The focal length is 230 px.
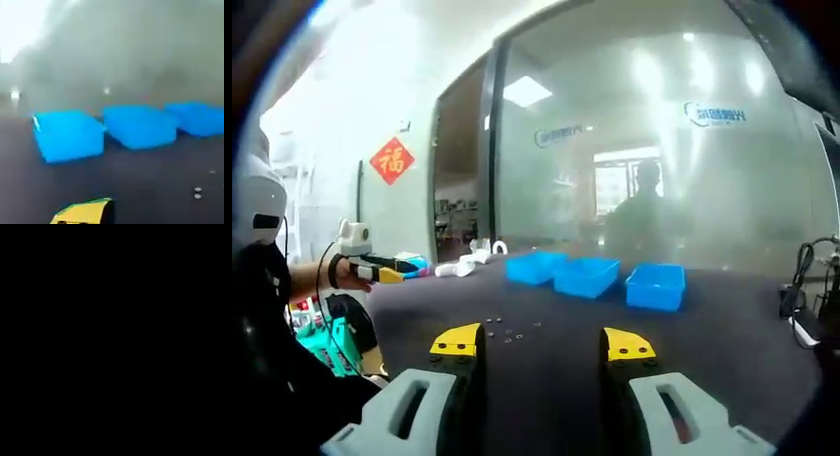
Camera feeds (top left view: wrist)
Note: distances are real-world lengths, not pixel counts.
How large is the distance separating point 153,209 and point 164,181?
2.89 inches

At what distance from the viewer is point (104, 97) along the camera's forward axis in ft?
2.443

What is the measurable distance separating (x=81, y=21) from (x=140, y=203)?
1.846ft

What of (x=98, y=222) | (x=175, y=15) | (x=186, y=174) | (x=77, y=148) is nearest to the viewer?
(x=98, y=222)

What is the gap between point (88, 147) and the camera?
0.405 metres

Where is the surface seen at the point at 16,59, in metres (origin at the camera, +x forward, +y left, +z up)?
(0.610, 0.282, 0.144)

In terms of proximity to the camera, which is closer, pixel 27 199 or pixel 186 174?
pixel 27 199

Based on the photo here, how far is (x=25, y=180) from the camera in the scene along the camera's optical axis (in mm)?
322

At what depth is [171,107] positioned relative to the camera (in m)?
0.624

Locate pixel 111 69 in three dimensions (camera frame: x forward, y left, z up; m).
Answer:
(0.732, 0.006, 0.134)

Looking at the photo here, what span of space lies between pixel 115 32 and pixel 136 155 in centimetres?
44.1

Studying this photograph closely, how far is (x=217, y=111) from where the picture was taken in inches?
22.62

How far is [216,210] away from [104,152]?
0.806ft

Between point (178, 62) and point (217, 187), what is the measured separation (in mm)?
634

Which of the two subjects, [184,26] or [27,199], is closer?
[27,199]

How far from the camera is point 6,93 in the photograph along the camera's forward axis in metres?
0.621

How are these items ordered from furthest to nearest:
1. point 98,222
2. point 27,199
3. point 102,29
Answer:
point 102,29 → point 27,199 → point 98,222

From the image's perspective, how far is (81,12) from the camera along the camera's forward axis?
0.651 m

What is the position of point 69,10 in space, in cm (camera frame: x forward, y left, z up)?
(63.6, 14.1, 29.5)

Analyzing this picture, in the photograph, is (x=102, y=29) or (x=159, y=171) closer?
(x=159, y=171)

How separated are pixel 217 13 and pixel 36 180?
3.093 ft

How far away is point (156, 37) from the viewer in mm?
769

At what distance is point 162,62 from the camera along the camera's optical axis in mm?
802
